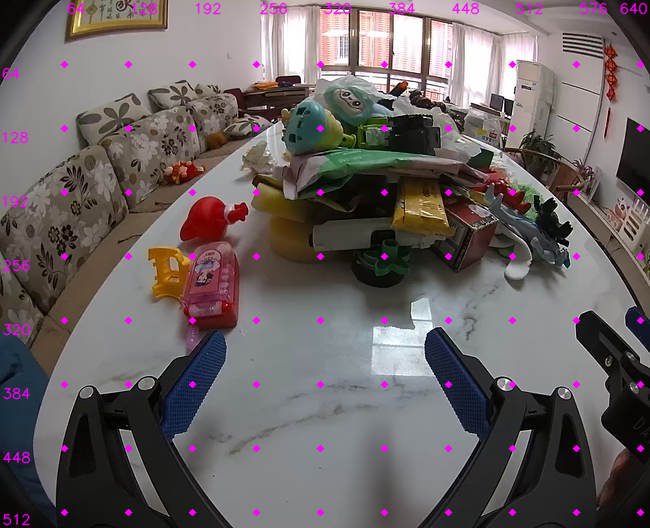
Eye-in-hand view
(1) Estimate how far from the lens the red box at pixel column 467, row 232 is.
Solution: 0.186 m
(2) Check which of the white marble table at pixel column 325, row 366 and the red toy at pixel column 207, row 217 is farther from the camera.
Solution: The red toy
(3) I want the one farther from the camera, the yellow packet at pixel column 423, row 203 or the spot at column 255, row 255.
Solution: The spot at column 255, row 255
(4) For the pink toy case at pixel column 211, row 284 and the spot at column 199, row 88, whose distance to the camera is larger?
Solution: The spot at column 199, row 88
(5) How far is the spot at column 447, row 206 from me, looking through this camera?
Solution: 0.201 m
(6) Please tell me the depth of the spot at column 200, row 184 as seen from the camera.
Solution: 0.359 m
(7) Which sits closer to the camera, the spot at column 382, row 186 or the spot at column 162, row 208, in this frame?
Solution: The spot at column 382, row 186
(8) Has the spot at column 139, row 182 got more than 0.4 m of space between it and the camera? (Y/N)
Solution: Y
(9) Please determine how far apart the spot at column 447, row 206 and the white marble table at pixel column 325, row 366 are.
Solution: 0.167 m
